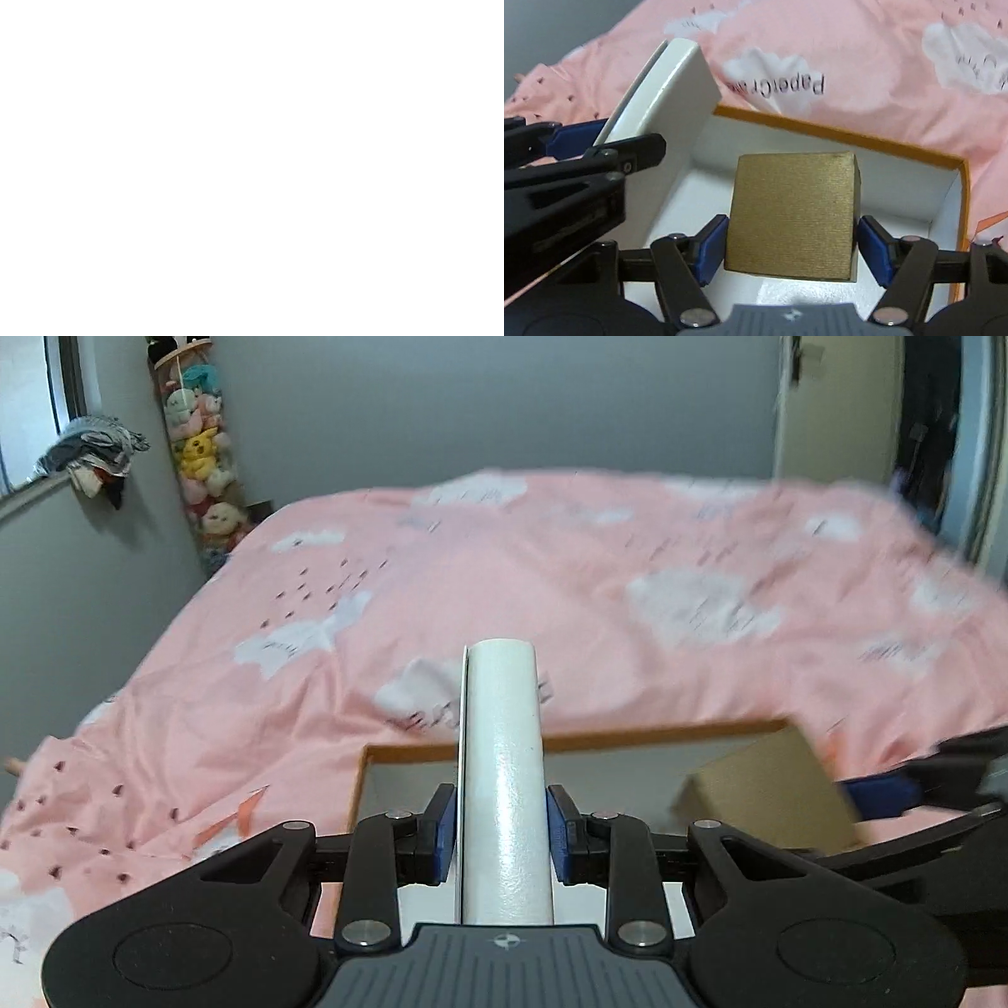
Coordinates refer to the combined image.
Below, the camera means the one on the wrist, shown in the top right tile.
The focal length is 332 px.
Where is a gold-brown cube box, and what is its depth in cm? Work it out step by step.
Location: (794, 213)
Endpoints: (789, 279), (798, 152)
Size in the image = √((798 - 789)² + (279 - 152)²) = 127 px
Physical size ≈ 5.3 cm
Distance = focal length · physical size / size in the image = 332 · 5.3 / 127 = 13.9 cm
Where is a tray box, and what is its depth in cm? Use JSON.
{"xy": [962, 199], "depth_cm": 22.6}
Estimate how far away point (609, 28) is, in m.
1.396
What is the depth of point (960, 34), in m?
0.445
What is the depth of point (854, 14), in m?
0.437
